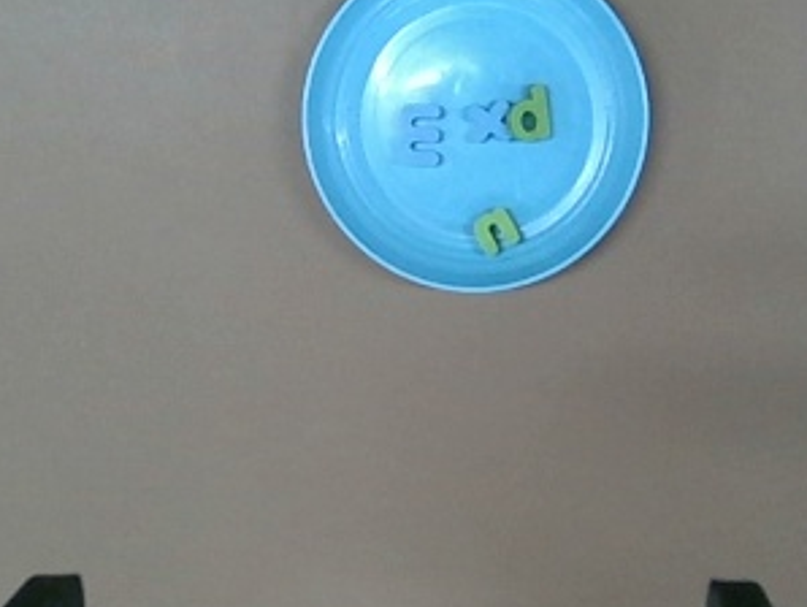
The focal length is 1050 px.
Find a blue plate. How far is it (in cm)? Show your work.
Position in the image: (472, 101)
Opposite edges: (304, 117), (648, 117)
Apparent size = 648 - 304 = 344 px
True size ≈ 19.9 cm
Distance = focal length * true size / apparent size = 1050 * 19.9 / 344 = 60.7 cm
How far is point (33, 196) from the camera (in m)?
0.65
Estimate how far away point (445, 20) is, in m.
0.61
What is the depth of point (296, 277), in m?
0.65
